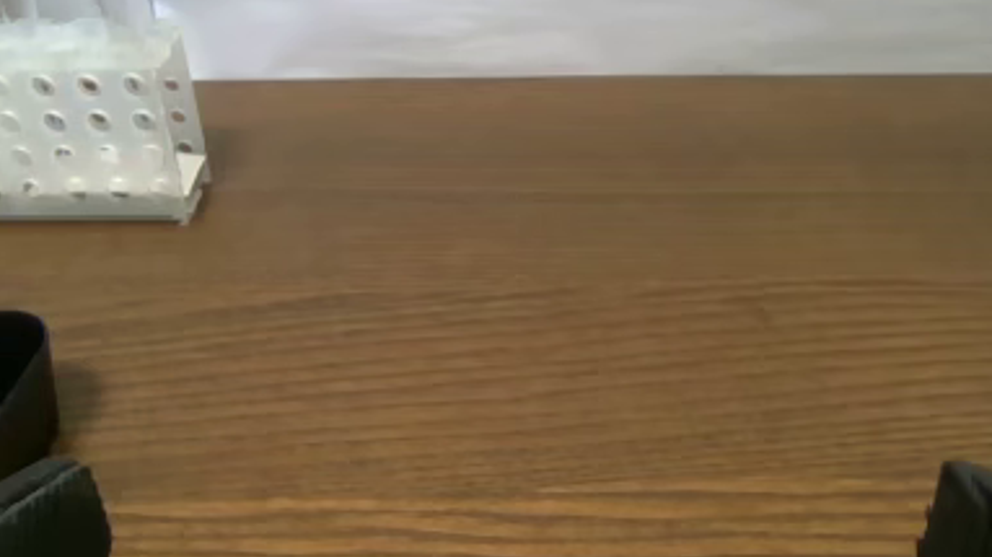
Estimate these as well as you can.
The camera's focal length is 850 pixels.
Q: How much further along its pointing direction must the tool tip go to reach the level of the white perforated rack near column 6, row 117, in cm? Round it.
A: 30 cm
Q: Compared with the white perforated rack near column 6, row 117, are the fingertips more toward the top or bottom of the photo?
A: bottom
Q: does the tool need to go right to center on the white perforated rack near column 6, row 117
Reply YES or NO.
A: NO
